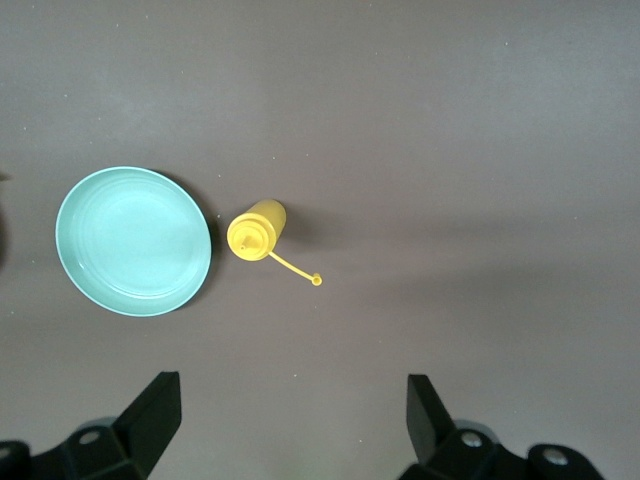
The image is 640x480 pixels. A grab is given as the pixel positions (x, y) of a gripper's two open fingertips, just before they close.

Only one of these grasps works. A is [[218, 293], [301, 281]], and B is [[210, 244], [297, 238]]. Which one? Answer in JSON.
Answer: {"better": "B", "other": "misses"}

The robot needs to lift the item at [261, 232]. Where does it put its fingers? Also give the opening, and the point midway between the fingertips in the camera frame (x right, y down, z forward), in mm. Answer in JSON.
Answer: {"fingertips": [[230, 267], [281, 208]], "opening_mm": 80, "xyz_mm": [-66, -3, 385]}

